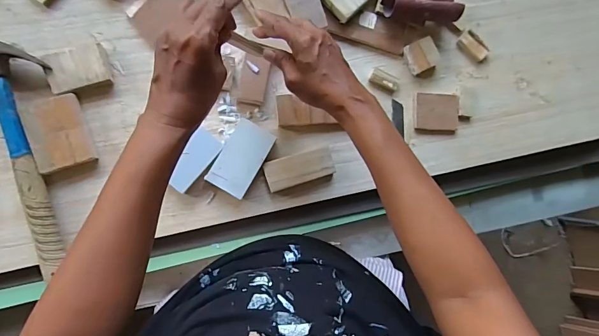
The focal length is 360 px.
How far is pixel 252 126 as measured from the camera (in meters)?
0.457

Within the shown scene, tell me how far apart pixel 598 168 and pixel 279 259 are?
1.887 ft

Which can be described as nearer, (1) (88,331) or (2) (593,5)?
(1) (88,331)

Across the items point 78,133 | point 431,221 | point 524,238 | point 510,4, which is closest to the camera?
point 431,221

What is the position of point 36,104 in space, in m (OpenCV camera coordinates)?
(-0.308, -0.074, 0.426)

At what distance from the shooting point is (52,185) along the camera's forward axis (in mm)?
437

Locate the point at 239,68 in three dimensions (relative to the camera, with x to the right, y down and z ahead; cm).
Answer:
(-7.8, -13.0, 47.4)

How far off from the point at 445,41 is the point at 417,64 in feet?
0.196

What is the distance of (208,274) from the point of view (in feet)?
1.212

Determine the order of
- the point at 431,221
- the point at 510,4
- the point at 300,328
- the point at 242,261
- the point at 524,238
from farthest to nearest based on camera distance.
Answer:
the point at 524,238, the point at 510,4, the point at 242,261, the point at 431,221, the point at 300,328

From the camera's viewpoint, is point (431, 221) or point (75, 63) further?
point (75, 63)

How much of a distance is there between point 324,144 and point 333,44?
0.504 feet

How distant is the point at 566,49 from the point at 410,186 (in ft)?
1.412

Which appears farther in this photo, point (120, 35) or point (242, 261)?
point (120, 35)

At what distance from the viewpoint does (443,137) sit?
519 mm

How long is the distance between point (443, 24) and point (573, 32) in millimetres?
216

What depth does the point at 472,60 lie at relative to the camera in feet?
1.737

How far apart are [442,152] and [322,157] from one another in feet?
0.585

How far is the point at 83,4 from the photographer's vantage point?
1.486ft

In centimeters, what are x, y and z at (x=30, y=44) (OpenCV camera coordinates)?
(-32.4, -14.9, 43.8)

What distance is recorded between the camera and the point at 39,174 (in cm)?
42.0

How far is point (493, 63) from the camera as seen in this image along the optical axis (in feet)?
1.759

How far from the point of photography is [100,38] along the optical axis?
453 mm
